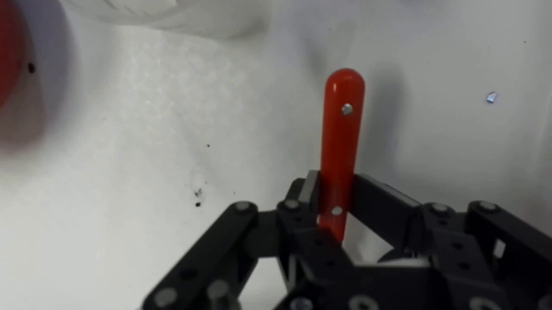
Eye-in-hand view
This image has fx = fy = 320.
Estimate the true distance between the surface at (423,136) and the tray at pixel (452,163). 2.2 centimeters
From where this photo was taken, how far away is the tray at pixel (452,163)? 17.4 centimeters
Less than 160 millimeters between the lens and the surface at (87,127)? no
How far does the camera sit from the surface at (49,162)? 22.3 centimeters
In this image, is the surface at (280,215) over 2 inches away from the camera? yes
